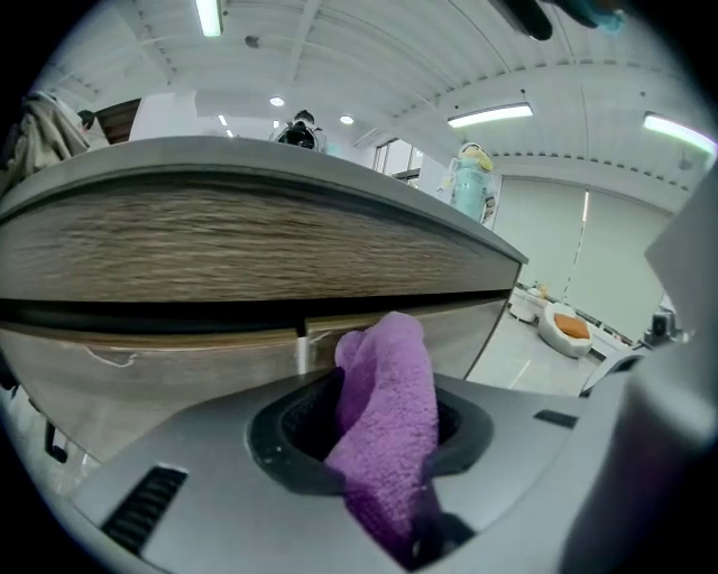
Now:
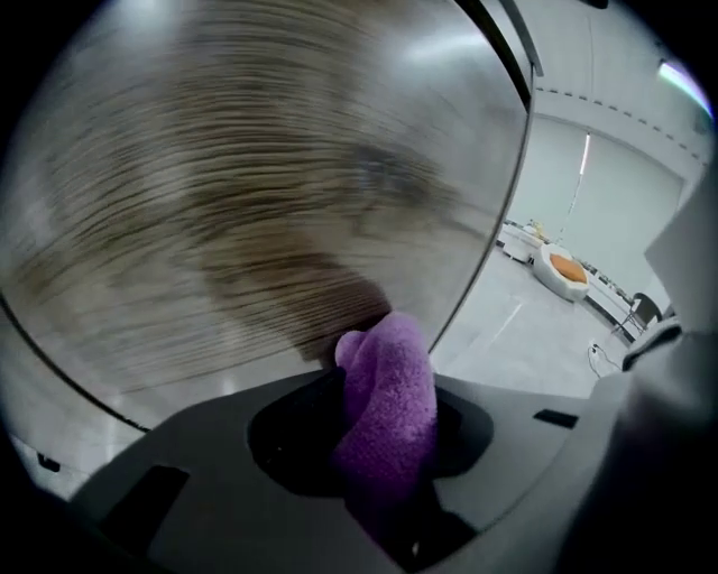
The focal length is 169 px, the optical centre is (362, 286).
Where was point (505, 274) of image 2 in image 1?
[511, 336]
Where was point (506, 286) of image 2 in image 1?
[510, 350]
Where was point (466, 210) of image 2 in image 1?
[459, 362]
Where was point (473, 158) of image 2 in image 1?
[465, 349]
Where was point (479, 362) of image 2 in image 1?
hidden
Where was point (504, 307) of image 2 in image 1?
[505, 372]
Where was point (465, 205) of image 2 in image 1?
[459, 362]
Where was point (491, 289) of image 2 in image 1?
[495, 355]
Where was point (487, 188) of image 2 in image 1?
[471, 350]
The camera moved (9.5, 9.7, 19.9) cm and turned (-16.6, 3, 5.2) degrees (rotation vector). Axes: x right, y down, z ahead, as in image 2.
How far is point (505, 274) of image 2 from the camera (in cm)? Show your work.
Same point in image 1: (511, 336)
Lens distortion: too large to triangulate
Depth: about 150.6 cm
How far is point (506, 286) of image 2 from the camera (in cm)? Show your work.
Same point in image 1: (510, 350)
Lens distortion: too large to triangulate
Depth: about 126.3 cm
